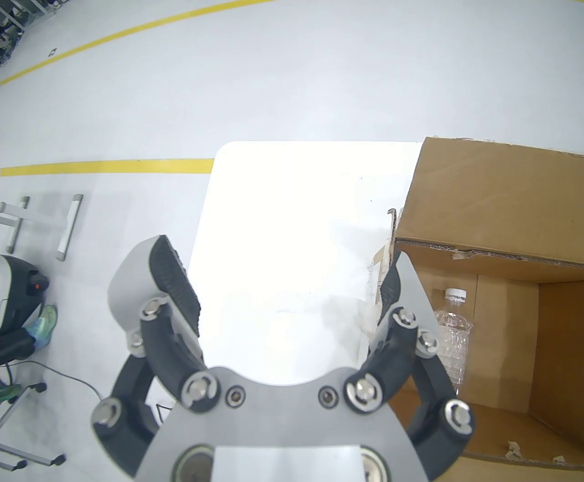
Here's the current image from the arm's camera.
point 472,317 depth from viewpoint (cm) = 37.0
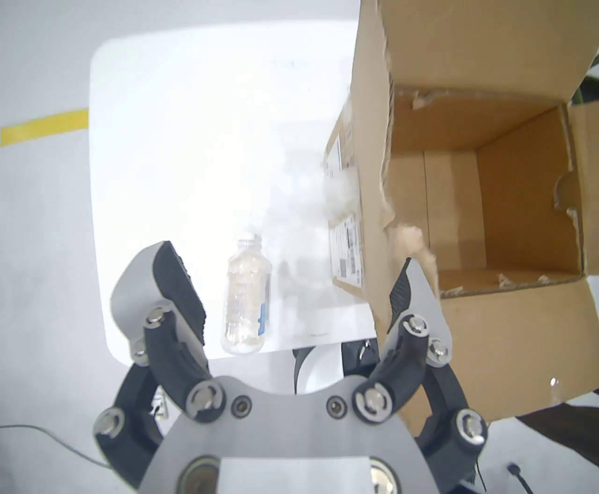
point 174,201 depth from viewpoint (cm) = 37.6
